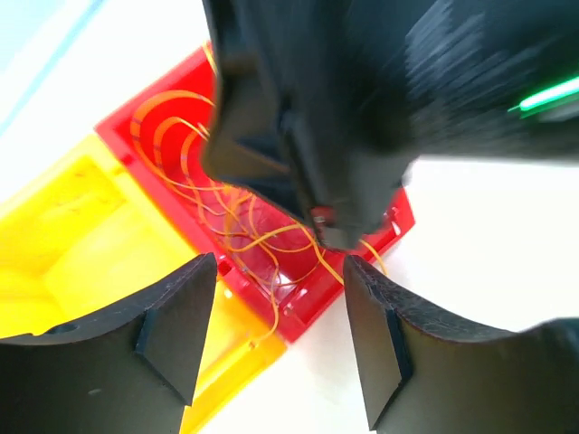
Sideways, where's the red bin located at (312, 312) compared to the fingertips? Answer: 1.9 centimeters right
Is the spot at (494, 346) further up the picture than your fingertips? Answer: no
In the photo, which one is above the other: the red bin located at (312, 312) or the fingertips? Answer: the fingertips
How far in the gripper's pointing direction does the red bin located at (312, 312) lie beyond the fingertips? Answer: ~1.6 centimeters
